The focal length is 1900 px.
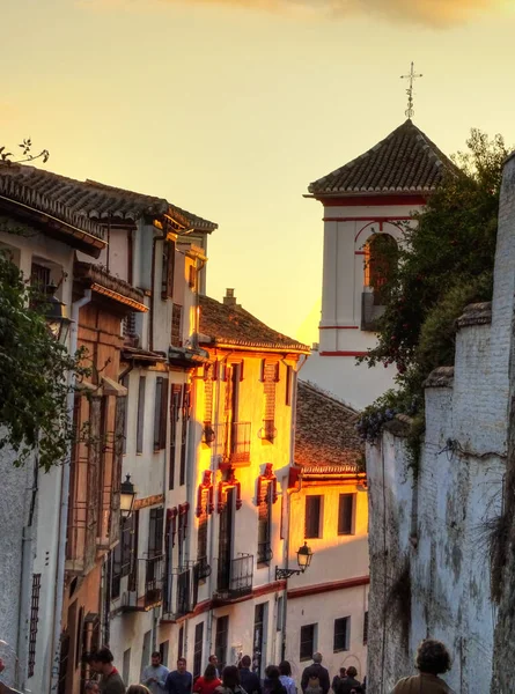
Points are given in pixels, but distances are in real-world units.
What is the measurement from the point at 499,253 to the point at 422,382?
5.42m

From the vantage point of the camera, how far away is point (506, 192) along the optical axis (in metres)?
17.5

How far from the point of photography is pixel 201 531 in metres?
45.5

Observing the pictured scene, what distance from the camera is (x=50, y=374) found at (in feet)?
55.4

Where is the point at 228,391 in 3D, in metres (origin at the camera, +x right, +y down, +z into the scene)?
(-0.73, 1.12, 47.94)

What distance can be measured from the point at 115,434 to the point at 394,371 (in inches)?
1092

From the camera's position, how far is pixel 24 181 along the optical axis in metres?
34.4

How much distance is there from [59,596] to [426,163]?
107 ft

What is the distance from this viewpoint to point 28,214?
21250 mm

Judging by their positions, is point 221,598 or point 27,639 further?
point 221,598

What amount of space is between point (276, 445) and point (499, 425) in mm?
35780

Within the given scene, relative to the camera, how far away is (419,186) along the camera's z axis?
2130 inches

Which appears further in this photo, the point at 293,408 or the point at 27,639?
the point at 293,408

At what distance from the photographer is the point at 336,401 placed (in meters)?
57.8

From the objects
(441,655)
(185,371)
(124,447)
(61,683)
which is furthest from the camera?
(185,371)

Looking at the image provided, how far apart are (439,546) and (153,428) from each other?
19401mm

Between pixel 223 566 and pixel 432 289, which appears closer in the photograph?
pixel 432 289

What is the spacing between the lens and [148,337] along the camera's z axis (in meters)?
38.2

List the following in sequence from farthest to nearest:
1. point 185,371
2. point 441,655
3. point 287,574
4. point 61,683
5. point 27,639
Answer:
1. point 287,574
2. point 185,371
3. point 61,683
4. point 27,639
5. point 441,655

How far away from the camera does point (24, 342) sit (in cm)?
1434

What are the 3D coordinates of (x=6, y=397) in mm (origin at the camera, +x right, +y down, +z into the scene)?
(-1882, 377, 14266)

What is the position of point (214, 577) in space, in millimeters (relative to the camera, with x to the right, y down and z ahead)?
(-1055, 5689, 46906)

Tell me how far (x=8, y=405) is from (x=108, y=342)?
51.7 ft
